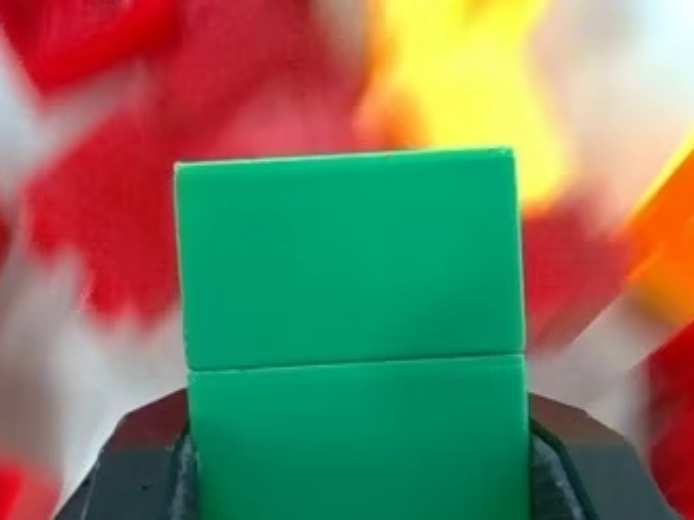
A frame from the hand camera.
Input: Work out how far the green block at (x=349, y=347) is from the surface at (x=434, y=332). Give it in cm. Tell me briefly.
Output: The distance from the green block at (x=349, y=347) to the surface at (x=434, y=332) is 0.8 centimetres.
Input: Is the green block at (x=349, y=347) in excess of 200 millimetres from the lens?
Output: No
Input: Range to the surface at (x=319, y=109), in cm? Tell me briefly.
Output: The distance from the camera to the surface at (x=319, y=109) is 14.2 centimetres.
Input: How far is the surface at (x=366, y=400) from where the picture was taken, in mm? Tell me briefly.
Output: The camera is separated from the surface at (x=366, y=400) by 81 millimetres.
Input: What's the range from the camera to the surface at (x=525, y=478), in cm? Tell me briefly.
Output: From the lens, the surface at (x=525, y=478) is about 8.1 centimetres away.
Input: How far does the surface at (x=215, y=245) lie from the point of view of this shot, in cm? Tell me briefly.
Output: Seen from the camera, the surface at (x=215, y=245) lies at a depth of 8.3 centimetres.
